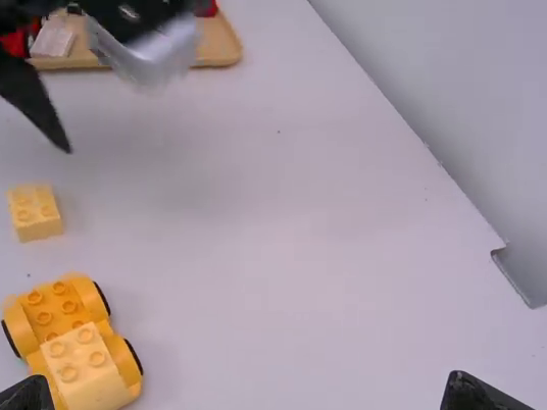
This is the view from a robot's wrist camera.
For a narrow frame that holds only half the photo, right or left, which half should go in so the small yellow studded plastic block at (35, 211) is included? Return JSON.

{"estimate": "left"}

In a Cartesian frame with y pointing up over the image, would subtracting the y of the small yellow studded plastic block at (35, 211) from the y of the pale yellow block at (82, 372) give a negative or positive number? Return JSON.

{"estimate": "negative"}

